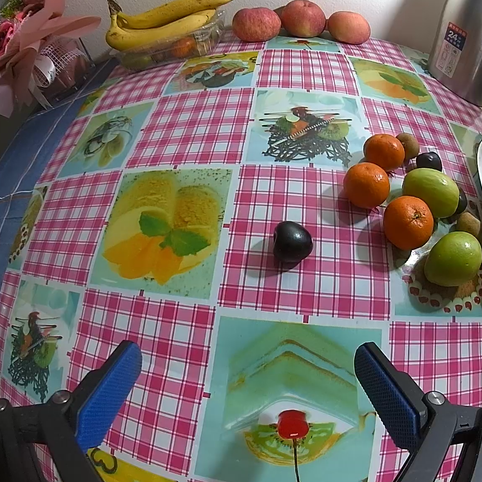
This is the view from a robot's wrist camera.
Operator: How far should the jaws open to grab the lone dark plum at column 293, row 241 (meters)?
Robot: About 0.026 meters across.
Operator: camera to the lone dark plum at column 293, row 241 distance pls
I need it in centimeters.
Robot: Its depth is about 16.6 centimeters.
